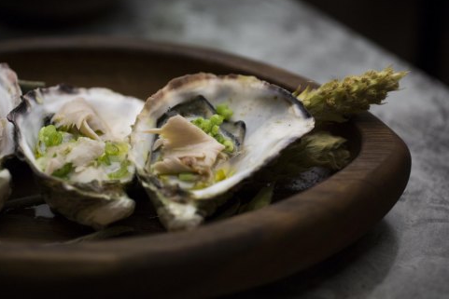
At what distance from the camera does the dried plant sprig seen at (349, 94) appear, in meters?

The depth is 0.42m.

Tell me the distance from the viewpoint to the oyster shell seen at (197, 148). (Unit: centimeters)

It's about 40cm away.

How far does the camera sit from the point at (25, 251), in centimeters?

33cm or so.

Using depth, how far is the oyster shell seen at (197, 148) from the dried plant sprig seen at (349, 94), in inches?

Approximately 3in.

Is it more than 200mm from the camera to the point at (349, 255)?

Yes.

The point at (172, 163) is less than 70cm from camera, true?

Yes.

